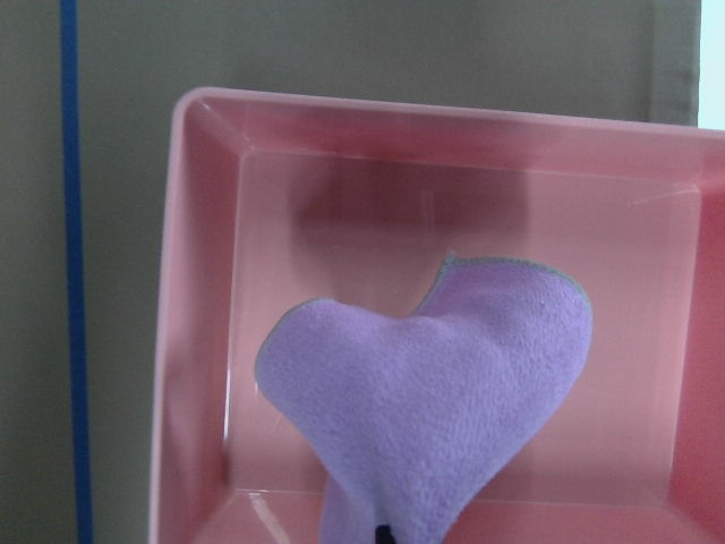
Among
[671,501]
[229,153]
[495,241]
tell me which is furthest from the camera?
[671,501]

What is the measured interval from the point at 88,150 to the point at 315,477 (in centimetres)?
23.6

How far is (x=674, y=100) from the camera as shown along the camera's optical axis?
31.3 centimetres

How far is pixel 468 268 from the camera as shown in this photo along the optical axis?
0.800 ft

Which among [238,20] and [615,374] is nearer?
[238,20]

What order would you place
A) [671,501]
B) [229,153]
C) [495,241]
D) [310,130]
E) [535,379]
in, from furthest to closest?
[671,501] → [495,241] → [229,153] → [310,130] → [535,379]

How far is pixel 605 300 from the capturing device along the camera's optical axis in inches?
12.57

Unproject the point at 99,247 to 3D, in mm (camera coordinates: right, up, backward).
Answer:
(-155, 13, -307)

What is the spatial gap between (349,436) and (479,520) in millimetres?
187

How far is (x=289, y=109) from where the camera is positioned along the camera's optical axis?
238mm

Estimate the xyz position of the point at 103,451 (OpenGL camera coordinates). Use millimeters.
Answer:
(-159, -111, -319)

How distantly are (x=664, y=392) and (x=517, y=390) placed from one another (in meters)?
0.199

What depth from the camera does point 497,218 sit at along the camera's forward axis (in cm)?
31.1

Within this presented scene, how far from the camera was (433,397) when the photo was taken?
174 mm

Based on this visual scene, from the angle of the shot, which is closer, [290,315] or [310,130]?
[290,315]

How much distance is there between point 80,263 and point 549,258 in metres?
0.278

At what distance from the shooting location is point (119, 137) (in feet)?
0.990

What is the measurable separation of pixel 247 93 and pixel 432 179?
0.123 metres

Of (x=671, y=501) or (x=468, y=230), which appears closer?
(x=468, y=230)

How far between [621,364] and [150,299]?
289 millimetres

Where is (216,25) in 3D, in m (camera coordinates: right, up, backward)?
(-0.084, 0.140, -0.299)

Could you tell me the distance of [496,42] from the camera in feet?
1.004

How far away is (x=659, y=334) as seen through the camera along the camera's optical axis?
1.059ft
